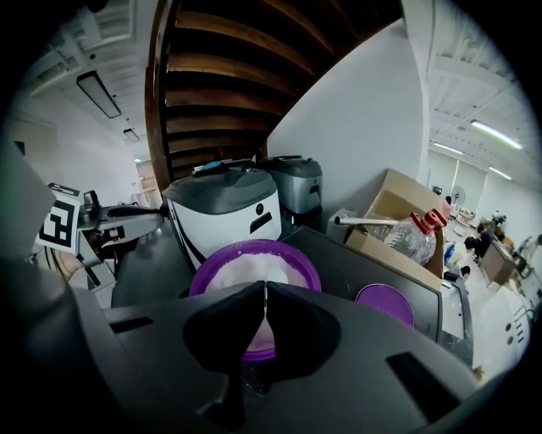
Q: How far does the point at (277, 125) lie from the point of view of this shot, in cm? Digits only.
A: 135.0
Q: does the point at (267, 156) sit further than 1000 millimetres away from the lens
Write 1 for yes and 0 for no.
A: 1
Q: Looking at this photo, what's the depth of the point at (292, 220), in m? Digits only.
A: 0.997
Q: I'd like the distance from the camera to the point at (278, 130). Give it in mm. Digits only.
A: 1383
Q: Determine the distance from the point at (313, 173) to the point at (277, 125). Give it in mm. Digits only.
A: 899
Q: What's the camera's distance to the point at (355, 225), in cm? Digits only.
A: 54.4
